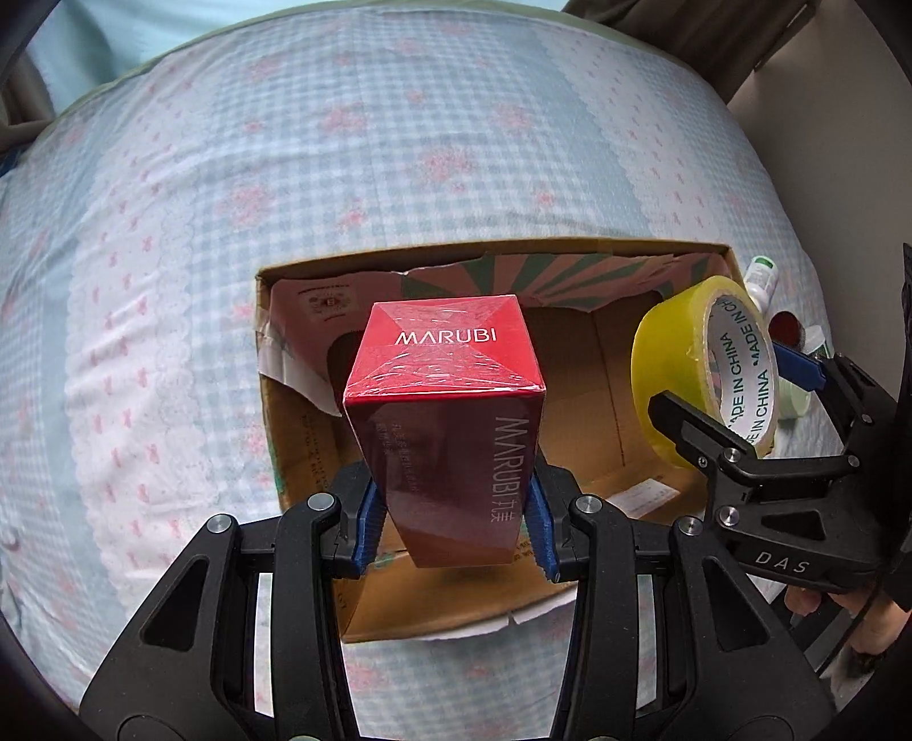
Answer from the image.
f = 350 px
Edge to edge, how wide is the red carton? [centimeters] Roughly is fine. Write numbers in words.
four centimetres
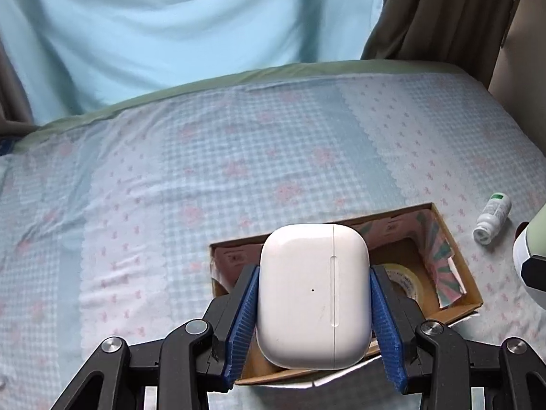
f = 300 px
Edge to edge, how wide is the white rounded plastic earbud case at 313,320? [centimeters] Roughly is fine. Write numbers in words.
four centimetres
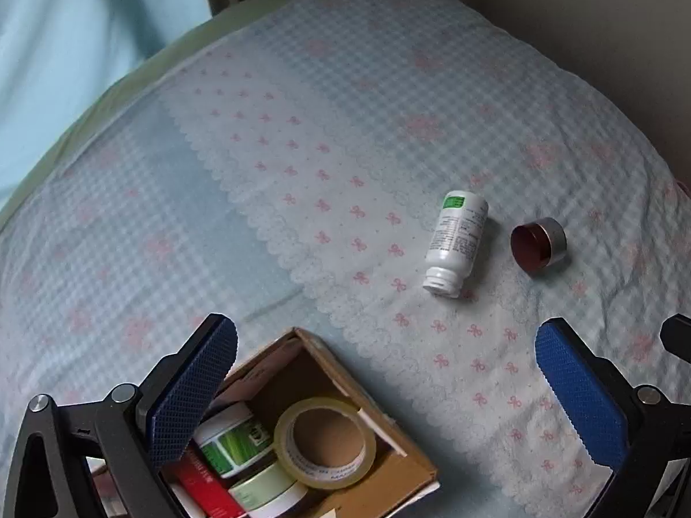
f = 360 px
Edge to edge, how wide is the white supplement bottle? [centimeters] Roughly is fine. Write numbers in words.
five centimetres
